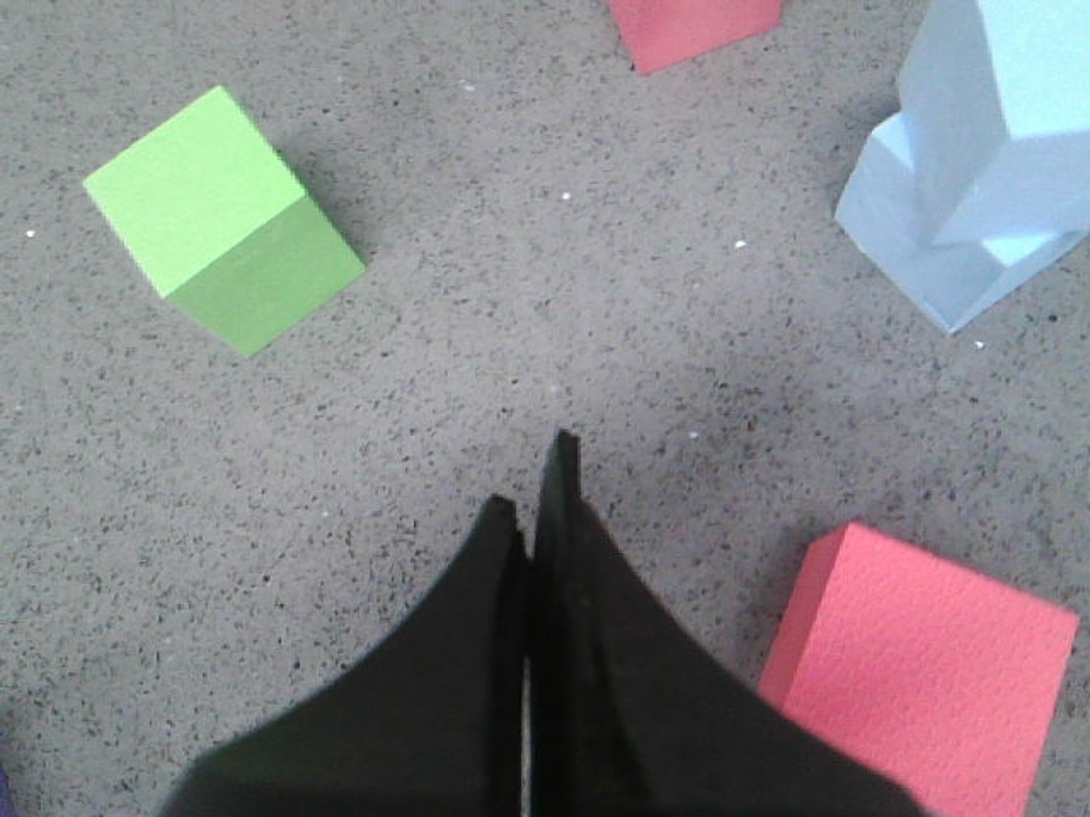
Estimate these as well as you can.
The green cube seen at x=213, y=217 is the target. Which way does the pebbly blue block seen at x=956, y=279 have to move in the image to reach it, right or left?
left
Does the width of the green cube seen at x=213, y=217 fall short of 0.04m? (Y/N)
N
